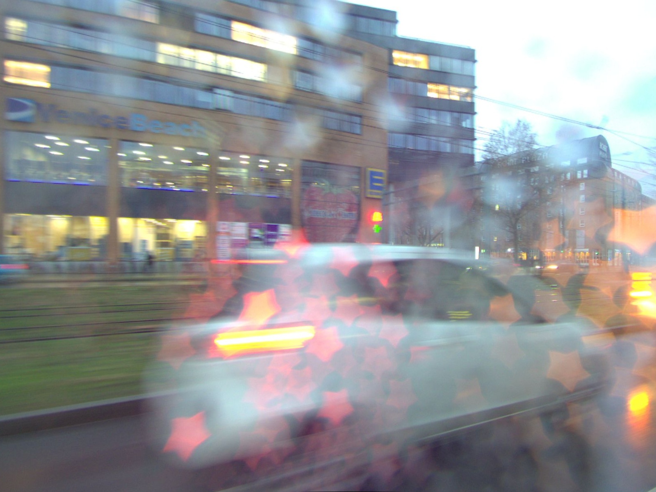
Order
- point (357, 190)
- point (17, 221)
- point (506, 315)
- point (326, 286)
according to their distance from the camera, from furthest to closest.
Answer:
point (357, 190) → point (17, 221) → point (506, 315) → point (326, 286)

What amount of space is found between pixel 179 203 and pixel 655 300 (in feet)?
114

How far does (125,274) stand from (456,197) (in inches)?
920

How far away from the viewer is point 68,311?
414 inches

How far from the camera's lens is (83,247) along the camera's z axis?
33.4 meters

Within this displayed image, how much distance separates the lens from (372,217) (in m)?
42.9

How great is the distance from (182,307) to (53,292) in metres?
6.18

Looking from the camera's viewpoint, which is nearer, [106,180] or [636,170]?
[636,170]

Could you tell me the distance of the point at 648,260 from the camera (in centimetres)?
608

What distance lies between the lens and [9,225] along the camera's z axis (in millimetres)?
32217

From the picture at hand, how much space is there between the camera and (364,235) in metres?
42.6

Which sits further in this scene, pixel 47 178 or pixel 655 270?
pixel 47 178

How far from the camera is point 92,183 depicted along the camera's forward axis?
33.7 m

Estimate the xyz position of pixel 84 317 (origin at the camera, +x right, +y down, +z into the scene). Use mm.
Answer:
(-5595, 1593, 9703)

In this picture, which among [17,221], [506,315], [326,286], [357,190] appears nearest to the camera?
[326,286]

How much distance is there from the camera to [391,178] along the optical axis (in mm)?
47606

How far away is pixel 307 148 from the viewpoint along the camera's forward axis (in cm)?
619

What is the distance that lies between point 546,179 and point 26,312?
5402 centimetres

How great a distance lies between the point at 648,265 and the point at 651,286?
1.09ft

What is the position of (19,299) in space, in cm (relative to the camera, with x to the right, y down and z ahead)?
(-937, 157, 1293)

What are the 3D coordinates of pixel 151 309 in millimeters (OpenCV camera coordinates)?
(-4625, 1613, 10942)

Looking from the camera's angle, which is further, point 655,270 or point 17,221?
point 17,221

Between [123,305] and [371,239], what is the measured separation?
3296 cm
